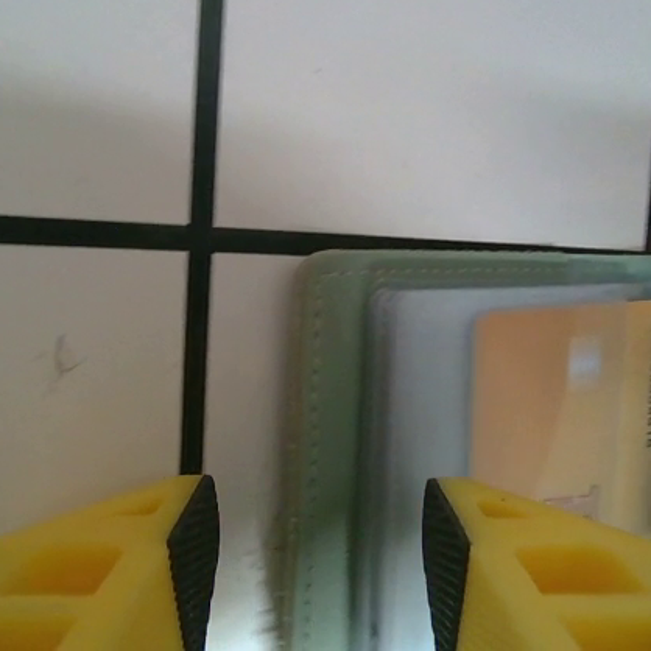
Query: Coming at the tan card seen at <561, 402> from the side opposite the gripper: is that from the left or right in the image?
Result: right
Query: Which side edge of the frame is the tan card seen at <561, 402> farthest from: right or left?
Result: left
